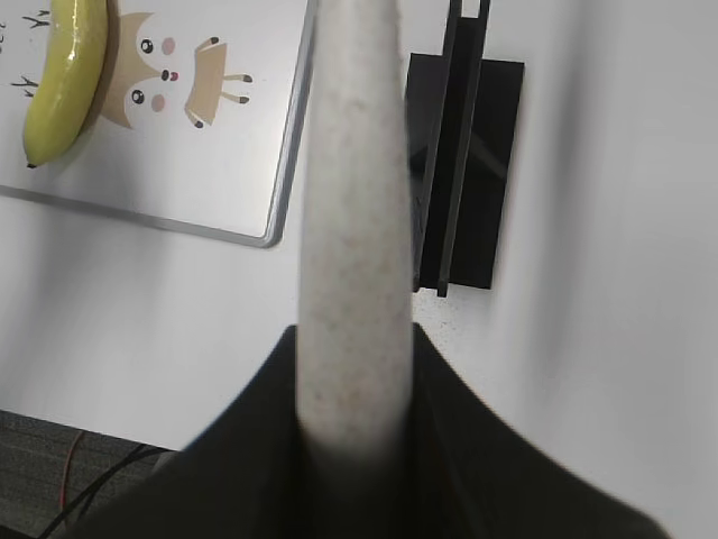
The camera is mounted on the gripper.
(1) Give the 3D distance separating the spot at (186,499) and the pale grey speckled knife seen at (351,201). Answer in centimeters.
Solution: 4.5 cm
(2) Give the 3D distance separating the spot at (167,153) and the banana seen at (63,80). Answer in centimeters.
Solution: 8.9 cm
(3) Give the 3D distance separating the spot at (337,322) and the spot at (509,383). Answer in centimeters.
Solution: 33.2 cm
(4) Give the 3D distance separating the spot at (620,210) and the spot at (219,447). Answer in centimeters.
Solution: 36.1 cm
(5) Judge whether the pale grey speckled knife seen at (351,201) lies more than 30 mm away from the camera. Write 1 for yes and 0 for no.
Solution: 1
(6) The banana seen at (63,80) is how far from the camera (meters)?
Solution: 0.410 m
